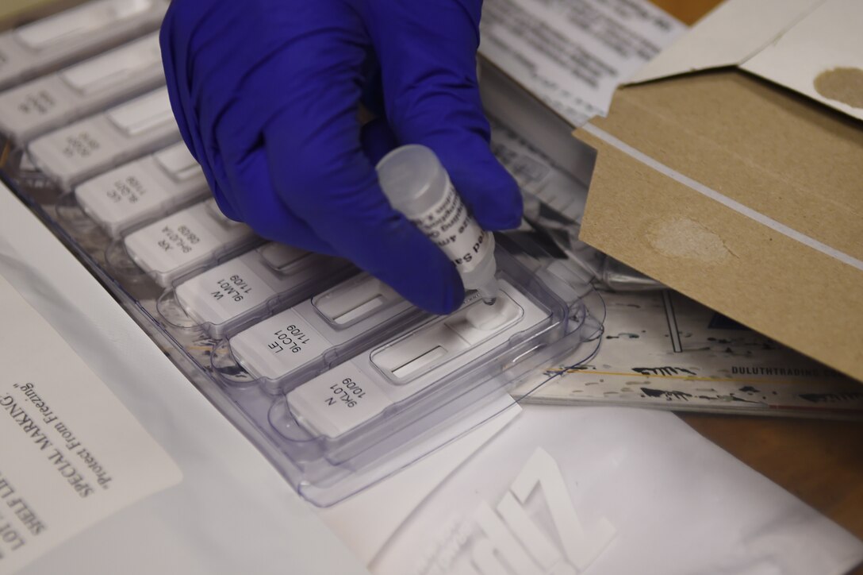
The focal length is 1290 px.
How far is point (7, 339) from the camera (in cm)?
31.1
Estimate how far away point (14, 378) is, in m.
0.303
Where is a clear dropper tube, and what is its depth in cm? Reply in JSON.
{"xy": [439, 214], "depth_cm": 28.0}
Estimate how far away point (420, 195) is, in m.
0.278
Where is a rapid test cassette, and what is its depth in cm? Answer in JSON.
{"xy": [411, 364], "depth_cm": 31.1}
